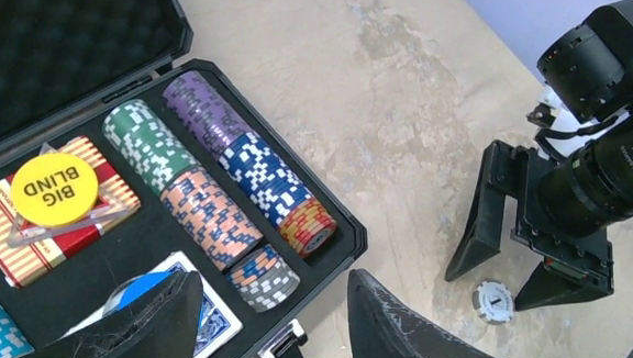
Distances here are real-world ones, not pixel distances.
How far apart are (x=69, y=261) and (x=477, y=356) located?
0.918ft

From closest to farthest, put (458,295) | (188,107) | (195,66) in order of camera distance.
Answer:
(188,107) → (195,66) → (458,295)

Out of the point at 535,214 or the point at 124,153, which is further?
the point at 535,214

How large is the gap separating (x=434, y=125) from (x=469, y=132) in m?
0.042

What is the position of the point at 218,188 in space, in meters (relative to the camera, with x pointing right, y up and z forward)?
(-0.069, -0.007, 0.330)

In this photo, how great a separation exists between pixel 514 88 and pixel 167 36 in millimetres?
398

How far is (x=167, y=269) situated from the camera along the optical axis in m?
0.301

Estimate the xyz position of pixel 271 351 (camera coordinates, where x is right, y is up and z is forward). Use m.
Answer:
(-0.030, -0.115, 0.309)

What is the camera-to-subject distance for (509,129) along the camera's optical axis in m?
0.535

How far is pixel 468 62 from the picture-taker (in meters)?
0.563

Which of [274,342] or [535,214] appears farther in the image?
[535,214]

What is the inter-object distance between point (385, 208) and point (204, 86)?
19.6 centimetres

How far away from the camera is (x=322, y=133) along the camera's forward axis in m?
0.457

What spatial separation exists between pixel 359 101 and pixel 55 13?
11.05 inches

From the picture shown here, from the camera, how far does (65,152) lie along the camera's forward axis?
0.312m

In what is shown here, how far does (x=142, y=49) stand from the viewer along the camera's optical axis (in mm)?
375

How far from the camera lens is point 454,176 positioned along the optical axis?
484 mm

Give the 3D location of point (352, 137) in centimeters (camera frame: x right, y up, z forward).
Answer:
(3.4, 4.0, 46.6)

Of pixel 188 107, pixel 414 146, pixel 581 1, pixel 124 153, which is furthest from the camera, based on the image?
pixel 581 1

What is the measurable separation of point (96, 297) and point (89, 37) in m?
0.194

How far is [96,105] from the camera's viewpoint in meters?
0.348

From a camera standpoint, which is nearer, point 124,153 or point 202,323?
point 202,323

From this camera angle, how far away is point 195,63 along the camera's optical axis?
0.385m
